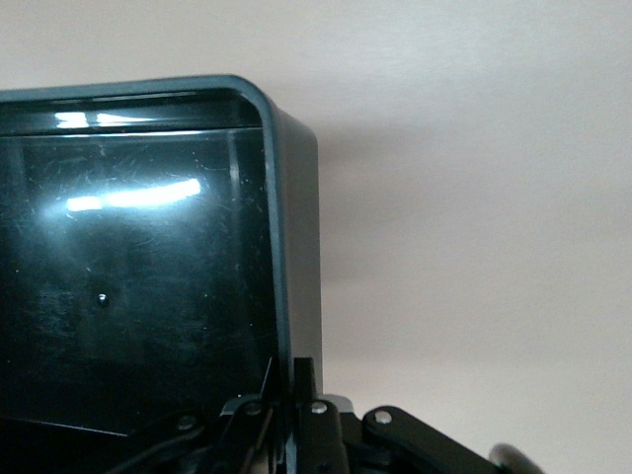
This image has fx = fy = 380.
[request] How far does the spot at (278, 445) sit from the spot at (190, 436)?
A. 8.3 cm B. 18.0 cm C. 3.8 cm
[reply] C.
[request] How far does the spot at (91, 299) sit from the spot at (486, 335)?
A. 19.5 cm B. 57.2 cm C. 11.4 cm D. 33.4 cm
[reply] D.
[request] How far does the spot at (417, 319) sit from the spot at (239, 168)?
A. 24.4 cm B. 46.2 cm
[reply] A.
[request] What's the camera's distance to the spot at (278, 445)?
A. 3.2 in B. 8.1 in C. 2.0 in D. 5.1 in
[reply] D.
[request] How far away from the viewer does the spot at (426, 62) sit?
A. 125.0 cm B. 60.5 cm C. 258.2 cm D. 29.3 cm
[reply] D.
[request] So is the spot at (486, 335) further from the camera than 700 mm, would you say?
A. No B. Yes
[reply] A.
